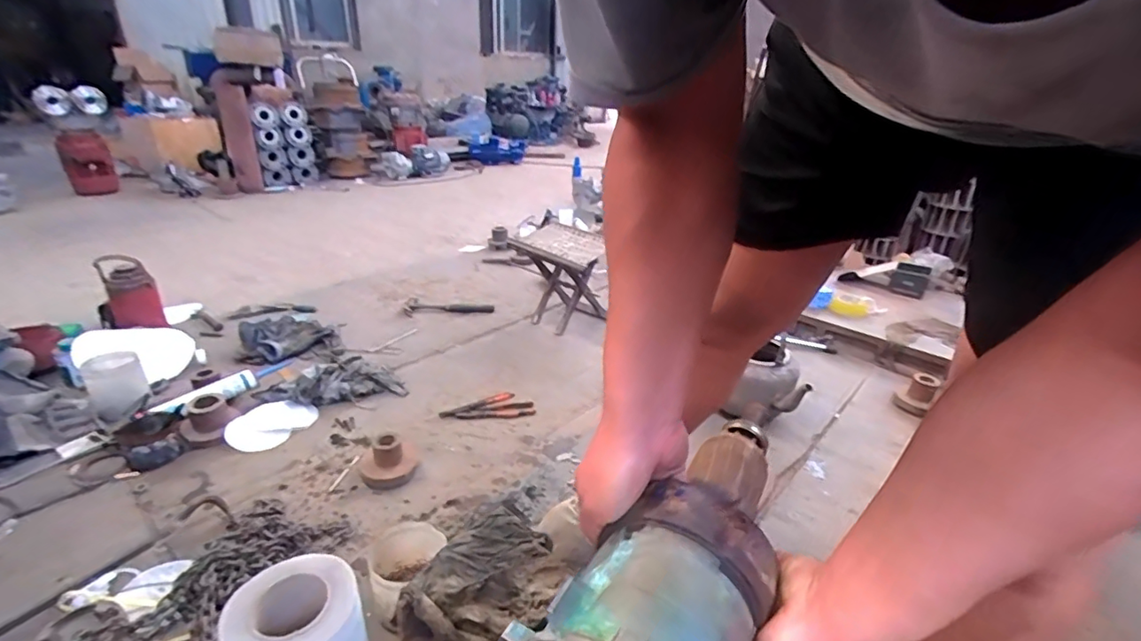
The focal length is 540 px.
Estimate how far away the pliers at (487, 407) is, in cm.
141.1
